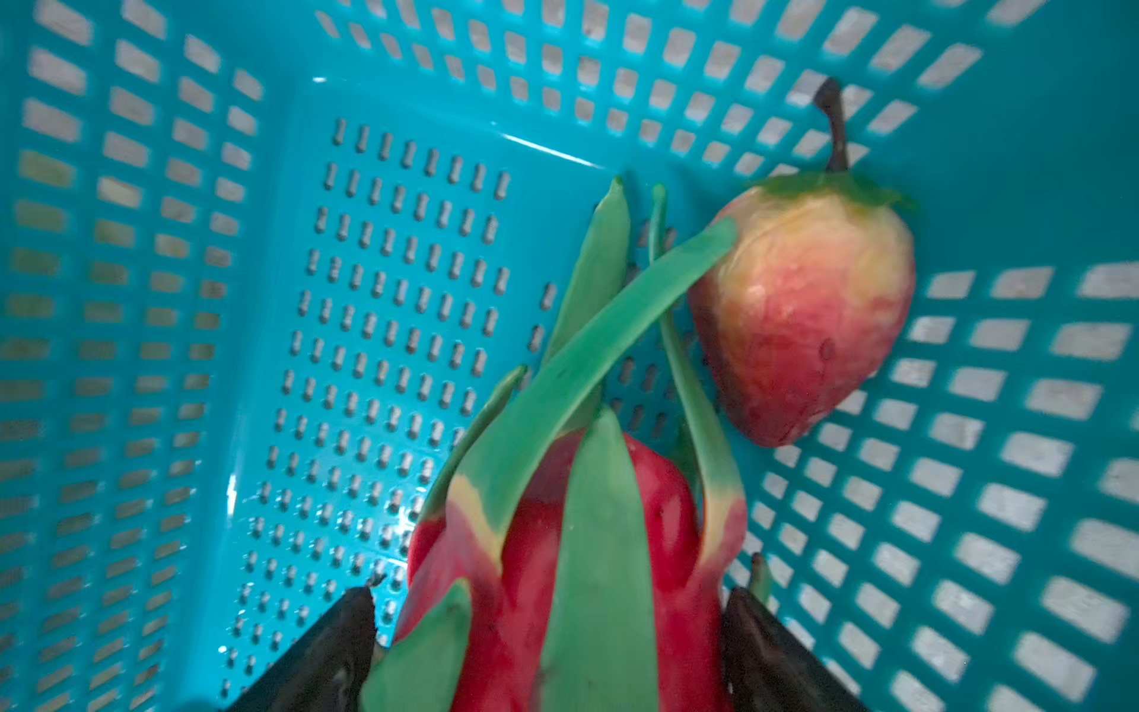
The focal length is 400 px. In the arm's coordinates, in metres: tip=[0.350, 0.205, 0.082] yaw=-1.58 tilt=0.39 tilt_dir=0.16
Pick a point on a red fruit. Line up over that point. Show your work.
Red fruit: at (512, 601)
Spot straight below the gripper: (570, 491)
Gap right in the image ≈ -0.007 m
Gap up in the image ≈ 0.014 m (measured in the arm's xy plane; from this camera angle, the point appears below the landing spot)
Image right, in the arm's axes = (cos(yaw), sin(yaw)) = (cos(-1.58), sin(-1.58)) = (-0.009, -1.000)
Image up, in the arm's axes = (-sin(yaw), cos(yaw)) = (1.000, -0.009)
Move = gap right × image right + gap up × image up = -0.007 × (-0.009, -1.000) + 0.014 × (1.000, -0.009) = (0.014, 0.007) m
New position = tip + move = (0.350, 0.205) + (0.014, 0.007) = (0.364, 0.212) m
Length of the move = √(0.014² + 0.007²) = 0.016 m
Lined up already (within 0.02 m)? 0.016 < 0.02, so yes
